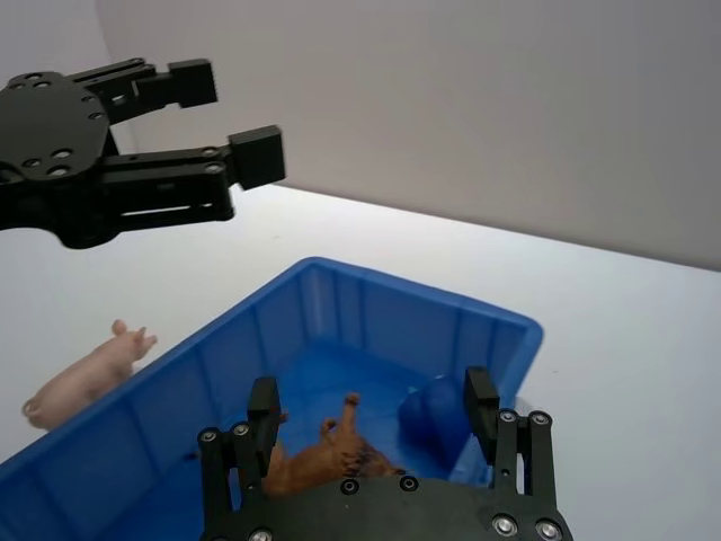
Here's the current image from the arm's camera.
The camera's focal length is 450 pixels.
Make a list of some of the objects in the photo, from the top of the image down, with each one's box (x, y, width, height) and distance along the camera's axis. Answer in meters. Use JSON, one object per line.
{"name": "blue plastic bin", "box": [0, 258, 542, 283], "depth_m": 0.235}
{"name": "pink toy pig", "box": [23, 320, 134, 111], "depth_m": 0.296}
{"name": "blue ball", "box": [398, 391, 38, 54], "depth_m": 0.269}
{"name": "brown toy animal", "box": [262, 393, 142, 104], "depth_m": 0.233}

